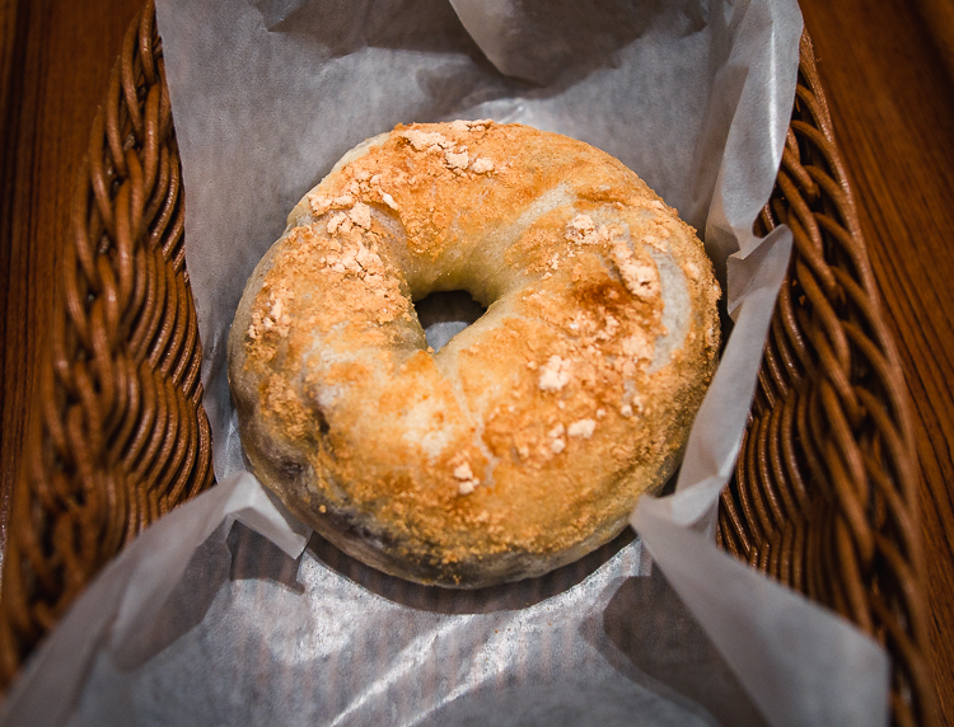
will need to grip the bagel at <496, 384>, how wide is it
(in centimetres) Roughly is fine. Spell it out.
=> Ten centimetres.
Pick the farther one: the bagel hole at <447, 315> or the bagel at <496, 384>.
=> The bagel hole.
